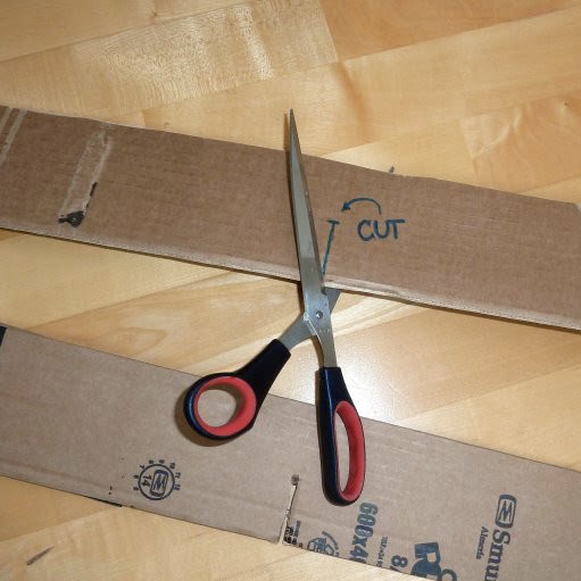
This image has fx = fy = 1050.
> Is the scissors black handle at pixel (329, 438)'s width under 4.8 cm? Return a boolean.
True
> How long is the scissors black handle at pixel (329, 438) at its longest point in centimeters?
7.3
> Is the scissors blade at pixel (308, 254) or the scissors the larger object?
scissors
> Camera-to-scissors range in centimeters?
55.2
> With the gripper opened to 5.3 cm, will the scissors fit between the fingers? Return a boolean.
False
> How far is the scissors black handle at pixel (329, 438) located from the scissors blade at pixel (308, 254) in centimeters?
10.0
